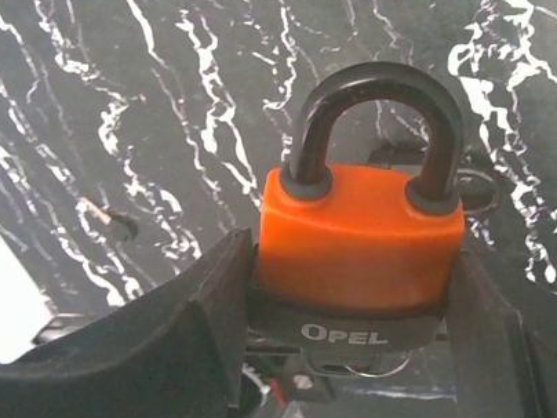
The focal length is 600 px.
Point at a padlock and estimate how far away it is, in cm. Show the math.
Location: (360, 237)
Endpoints: (263, 197), (463, 221)
Span in pixels = √((463 - 263)² + (221 - 197)²) = 201 px
True span ≈ 4.4 cm
Distance = focal length · true span / span in pixels = 600 · 4.4 / 201 = 13.1 cm
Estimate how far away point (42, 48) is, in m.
0.49
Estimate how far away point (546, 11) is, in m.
0.33
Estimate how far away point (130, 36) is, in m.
0.45
